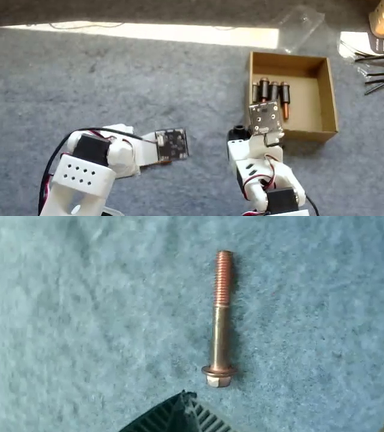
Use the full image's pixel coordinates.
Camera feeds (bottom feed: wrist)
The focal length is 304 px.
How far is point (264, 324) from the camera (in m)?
0.172
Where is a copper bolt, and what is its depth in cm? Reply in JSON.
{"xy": [218, 322], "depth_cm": 17.0}
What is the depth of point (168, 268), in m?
0.177
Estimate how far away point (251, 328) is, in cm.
17.5
